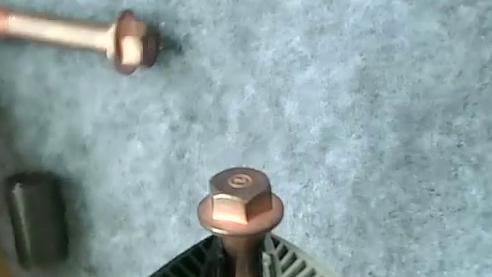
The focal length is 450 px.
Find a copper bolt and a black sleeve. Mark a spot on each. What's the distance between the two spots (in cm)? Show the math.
Copper bolt: at (240, 204), depth ≈ 10.4 cm
Black sleeve: at (38, 217), depth ≈ 16.3 cm
Offset across the image ≈ 7.5 cm
Depth offset = 16.3 − 10.4 = 5.9 cm
Distance = √(offset across the image² + depth offset²) = √(7.5² + 5.9²) = 9.5 cm
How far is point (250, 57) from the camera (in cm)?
14.7
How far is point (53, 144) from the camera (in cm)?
16.7
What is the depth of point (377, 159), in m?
0.15
